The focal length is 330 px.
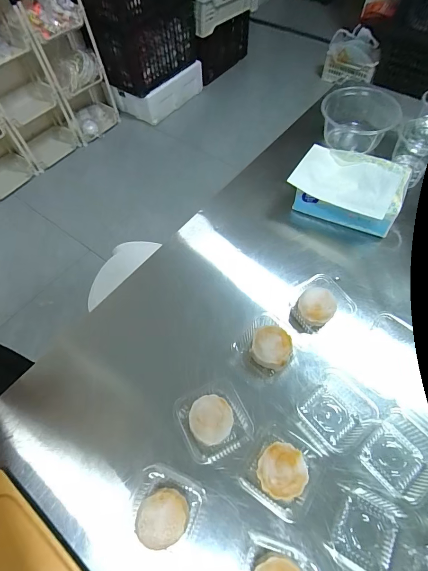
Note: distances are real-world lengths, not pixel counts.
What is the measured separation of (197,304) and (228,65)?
154.8 cm

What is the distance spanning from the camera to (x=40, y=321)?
1458mm

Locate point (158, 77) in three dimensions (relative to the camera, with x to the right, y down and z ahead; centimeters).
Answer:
(-31.3, -117.9, 187.9)

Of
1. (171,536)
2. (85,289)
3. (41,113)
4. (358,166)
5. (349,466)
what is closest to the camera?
(171,536)

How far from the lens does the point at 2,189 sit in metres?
1.75

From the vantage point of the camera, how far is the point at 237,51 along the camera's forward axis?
2099 mm

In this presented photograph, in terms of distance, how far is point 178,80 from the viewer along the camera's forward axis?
1914 mm

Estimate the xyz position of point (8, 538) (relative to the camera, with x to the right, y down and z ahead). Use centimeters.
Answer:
(-18.4, 22.7, 29.7)

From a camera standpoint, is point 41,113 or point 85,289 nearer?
point 85,289

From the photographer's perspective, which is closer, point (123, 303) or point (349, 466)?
point (349, 466)

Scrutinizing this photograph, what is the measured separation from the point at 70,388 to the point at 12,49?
5.178 feet

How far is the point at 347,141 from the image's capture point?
1.859 ft

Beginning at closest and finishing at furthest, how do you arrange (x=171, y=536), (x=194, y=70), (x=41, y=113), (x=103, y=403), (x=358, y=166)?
(x=171, y=536)
(x=358, y=166)
(x=103, y=403)
(x=41, y=113)
(x=194, y=70)

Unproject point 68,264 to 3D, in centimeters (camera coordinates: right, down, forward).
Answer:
(-69.4, -10.0, 158.1)

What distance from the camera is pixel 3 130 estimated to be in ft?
4.99

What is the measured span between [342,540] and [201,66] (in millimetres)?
2327

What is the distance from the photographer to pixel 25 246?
5.307ft

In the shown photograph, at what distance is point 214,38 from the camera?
1937 mm

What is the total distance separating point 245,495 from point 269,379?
4.45 inches

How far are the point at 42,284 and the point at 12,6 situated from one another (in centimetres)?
113.3

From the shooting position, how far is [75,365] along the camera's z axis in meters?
0.62

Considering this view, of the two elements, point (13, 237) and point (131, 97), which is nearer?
point (13, 237)

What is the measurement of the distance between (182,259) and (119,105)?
1073 millimetres
